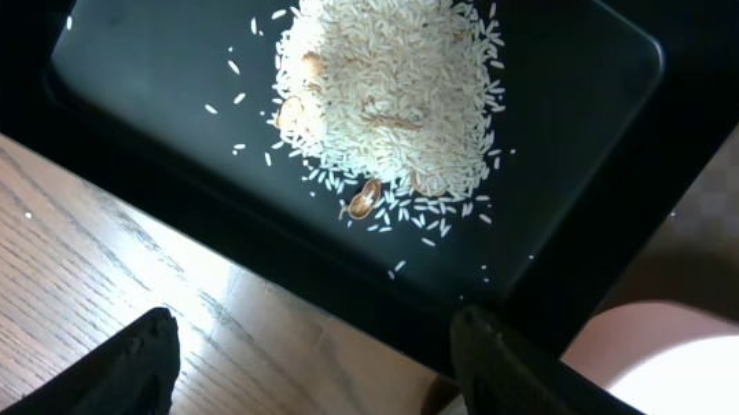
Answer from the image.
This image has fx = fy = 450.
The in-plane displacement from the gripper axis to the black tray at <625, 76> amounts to 146 mm right and 22 mm up.
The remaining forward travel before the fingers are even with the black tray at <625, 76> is 135 mm.
